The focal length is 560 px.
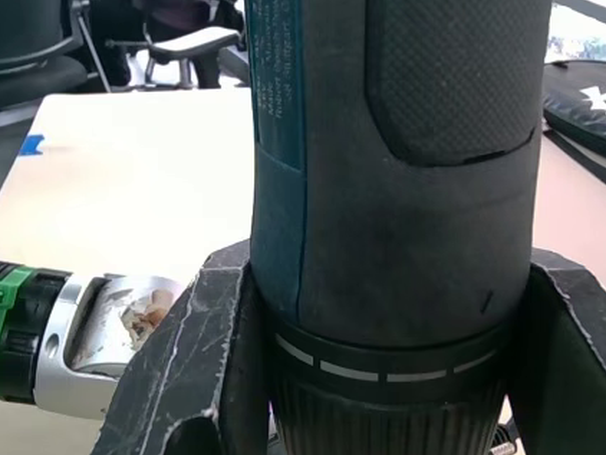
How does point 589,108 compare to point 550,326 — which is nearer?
point 550,326

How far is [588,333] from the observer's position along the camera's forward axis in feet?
0.207

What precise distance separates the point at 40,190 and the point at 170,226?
12.8 centimetres

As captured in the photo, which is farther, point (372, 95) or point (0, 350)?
point (0, 350)

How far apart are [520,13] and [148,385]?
0.187 ft

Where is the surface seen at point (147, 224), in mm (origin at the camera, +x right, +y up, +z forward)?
(-119, 3, 446)

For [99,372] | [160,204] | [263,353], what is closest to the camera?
[263,353]

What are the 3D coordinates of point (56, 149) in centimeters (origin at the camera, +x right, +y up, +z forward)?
(-23.3, 7.4, 54.7)

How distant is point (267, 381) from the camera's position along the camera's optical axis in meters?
0.085

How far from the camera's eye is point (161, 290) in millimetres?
244

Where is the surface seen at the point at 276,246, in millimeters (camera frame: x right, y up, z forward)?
(-3, -2, 72)

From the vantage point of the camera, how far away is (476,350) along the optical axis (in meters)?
0.073

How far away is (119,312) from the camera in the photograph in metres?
0.237

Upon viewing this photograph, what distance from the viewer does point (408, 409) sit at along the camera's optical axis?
7.4 centimetres

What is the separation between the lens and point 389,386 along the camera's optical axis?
0.072 metres

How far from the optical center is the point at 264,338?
0.082 m

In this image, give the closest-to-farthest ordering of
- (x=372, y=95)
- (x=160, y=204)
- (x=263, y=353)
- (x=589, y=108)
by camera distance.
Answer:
(x=372, y=95)
(x=263, y=353)
(x=160, y=204)
(x=589, y=108)

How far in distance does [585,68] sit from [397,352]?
29.96 inches

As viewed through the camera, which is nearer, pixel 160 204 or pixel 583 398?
pixel 583 398

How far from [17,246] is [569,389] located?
1.395 ft

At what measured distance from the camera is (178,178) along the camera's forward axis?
1.658 feet

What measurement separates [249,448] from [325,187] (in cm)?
3.2
